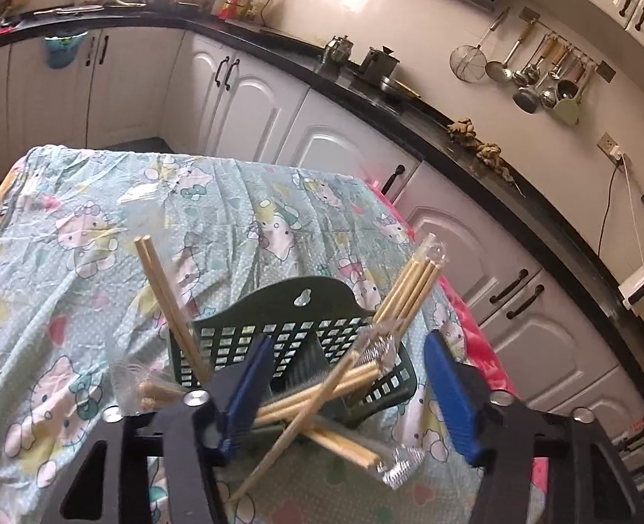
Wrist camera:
1. What's the camera's distance to the surface at (100, 348)?
A: 35 cm
B: 22 cm
C: 14 cm
D: 9 cm
B
2. Determine the additional camera distance of the surface at (548, 66) over the surface at (301, 464).
A: 322 cm
B: 88 cm
C: 46 cm
D: 168 cm
C
3. Is it the surface at (234, 120) or the surface at (429, 385) that's closer to the camera?
A: the surface at (429, 385)
B: the surface at (234, 120)
A
4. Where along the depth axis is the surface at (503, 386), counting from the camera?
A: 171 cm
B: 43 cm
C: 85 cm
B
5. Please report the distance between the lens and the surface at (174, 181).
A: 43 cm
B: 21 cm
A
6. Quick check: how far is the surface at (174, 181) from the surface at (429, 385)?
A: 24 cm
B: 12 cm
C: 6 cm
D: 48 cm
D
7. Estimate, in the real 3D scene, the distance from the surface at (234, 120) to the surface at (503, 386).
A: 178 cm
B: 111 cm
B
